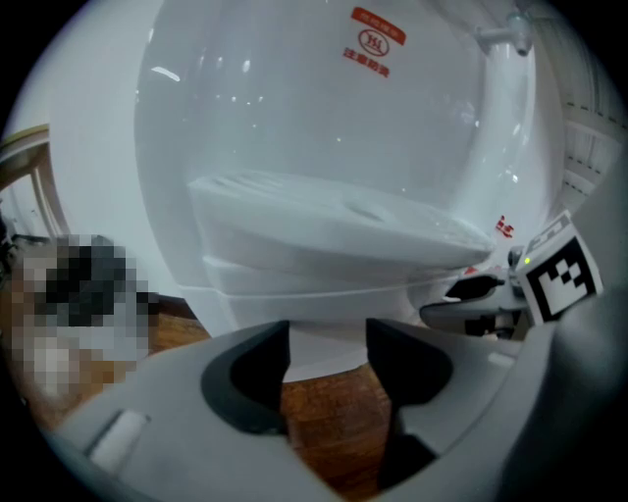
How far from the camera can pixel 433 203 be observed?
10.1 cm

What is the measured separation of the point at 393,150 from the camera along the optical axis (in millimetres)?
69

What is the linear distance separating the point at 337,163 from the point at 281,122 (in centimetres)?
3.4

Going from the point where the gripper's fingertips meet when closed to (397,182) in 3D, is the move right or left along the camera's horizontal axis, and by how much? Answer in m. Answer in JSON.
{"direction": "right", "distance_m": 0.045}

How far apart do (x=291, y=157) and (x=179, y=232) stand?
2.45 inches

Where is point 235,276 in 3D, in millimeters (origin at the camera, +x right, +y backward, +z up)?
(-42, -69, -14)

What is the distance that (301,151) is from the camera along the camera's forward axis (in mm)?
64

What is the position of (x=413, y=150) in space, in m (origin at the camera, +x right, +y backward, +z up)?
(0.061, -0.073, 0.063)

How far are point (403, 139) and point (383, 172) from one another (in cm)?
2.4

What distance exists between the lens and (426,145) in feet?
0.235

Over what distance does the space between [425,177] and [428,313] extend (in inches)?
5.19

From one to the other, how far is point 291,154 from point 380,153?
4.9 cm

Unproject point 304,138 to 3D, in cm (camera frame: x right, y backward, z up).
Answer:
(-0.6, -6.1, 5.3)

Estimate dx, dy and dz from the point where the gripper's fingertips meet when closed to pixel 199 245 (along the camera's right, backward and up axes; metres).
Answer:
(-0.060, 0.055, 0.055)

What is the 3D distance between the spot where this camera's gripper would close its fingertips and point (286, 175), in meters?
0.105

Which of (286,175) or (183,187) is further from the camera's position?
(286,175)

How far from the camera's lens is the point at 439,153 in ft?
0.247

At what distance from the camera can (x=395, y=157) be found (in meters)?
0.074

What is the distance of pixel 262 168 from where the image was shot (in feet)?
0.242

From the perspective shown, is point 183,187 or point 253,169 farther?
point 253,169

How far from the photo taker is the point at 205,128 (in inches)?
1.54

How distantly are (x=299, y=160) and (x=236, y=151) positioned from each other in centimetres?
3.0

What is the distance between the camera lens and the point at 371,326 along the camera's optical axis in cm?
10.0
